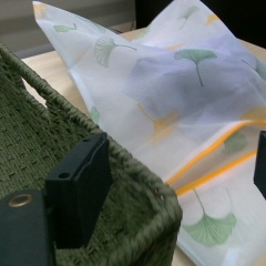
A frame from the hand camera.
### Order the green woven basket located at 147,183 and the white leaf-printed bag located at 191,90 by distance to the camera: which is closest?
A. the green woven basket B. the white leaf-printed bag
A. the green woven basket

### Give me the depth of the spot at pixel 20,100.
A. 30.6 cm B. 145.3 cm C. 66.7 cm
A. 30.6 cm

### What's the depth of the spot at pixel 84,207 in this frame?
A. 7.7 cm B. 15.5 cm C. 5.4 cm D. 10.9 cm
A. 7.7 cm

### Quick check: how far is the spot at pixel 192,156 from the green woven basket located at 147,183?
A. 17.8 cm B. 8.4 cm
A. 17.8 cm

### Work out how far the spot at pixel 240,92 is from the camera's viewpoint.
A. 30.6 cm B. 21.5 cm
A. 30.6 cm

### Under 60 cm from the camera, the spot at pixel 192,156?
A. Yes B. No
A. Yes

